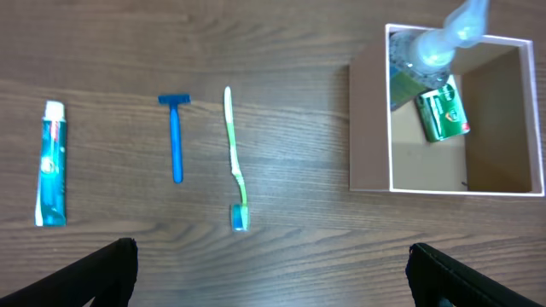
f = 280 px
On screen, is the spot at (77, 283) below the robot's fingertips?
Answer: Yes
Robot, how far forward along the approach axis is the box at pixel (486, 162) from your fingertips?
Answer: 0.26 meters
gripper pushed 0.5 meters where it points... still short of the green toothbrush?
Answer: No
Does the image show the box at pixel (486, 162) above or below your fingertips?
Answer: Above
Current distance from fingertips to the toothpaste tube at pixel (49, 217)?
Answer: 0.35 meters
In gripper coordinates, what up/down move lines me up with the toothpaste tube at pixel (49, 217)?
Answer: 0.14 meters down
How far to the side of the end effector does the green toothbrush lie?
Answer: 0.04 meters left
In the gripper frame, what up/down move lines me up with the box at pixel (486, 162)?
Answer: 0.10 meters down
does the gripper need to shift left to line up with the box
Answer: No
